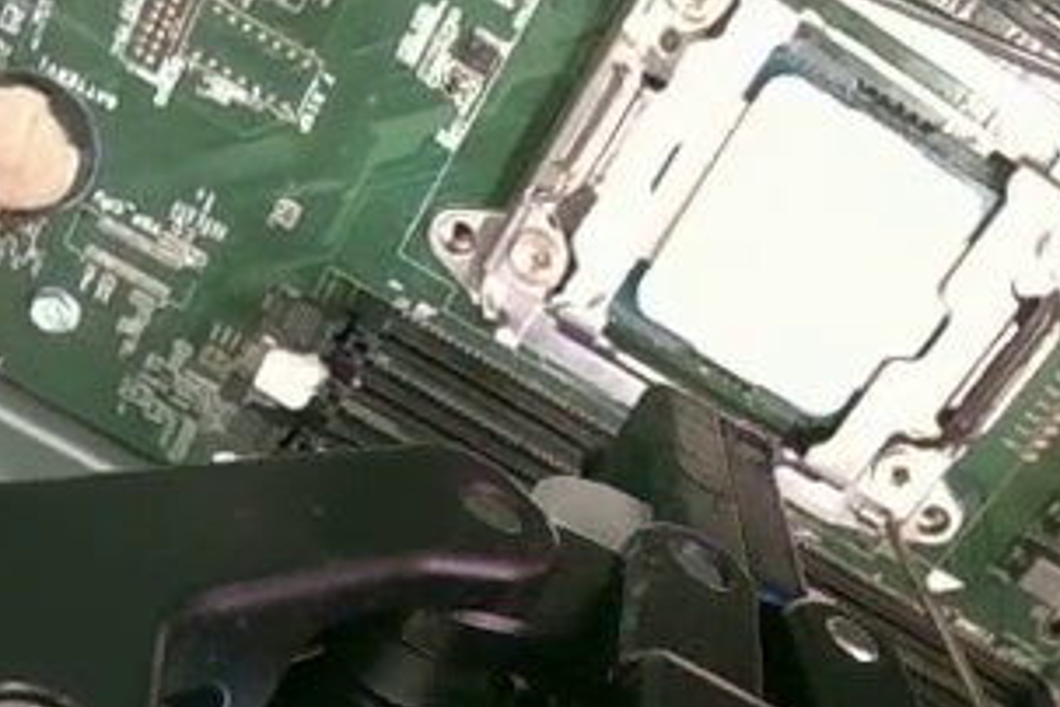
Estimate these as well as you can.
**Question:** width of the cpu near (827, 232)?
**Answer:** 0.044 m, roughly.

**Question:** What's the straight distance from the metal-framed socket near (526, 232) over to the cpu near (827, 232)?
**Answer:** The distance is about 0.047 m.

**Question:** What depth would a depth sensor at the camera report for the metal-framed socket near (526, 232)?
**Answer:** 0.220 m or so.

